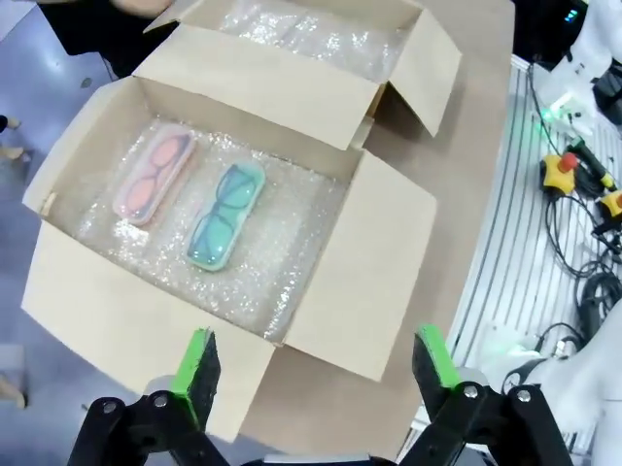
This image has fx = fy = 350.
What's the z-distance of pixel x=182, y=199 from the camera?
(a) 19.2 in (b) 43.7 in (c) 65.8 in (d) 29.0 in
a
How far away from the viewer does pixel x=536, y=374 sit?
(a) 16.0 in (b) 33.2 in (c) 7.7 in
a
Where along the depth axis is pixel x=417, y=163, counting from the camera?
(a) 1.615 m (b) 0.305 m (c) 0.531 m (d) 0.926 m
c
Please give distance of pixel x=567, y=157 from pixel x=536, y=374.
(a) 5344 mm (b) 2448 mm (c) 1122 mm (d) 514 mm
d
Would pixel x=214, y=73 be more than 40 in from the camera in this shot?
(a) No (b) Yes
a
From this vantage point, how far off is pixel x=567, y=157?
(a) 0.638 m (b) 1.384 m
a
